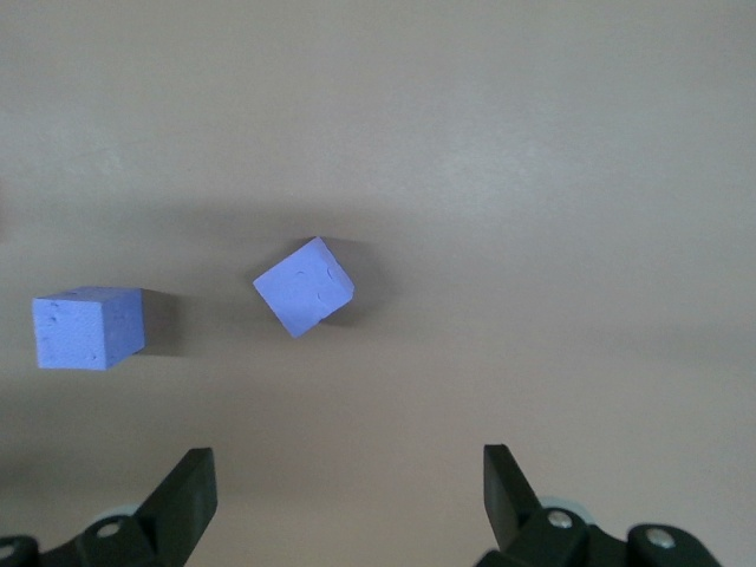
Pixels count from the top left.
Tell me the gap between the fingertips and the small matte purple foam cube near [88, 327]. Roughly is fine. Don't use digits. Thirty-two centimetres
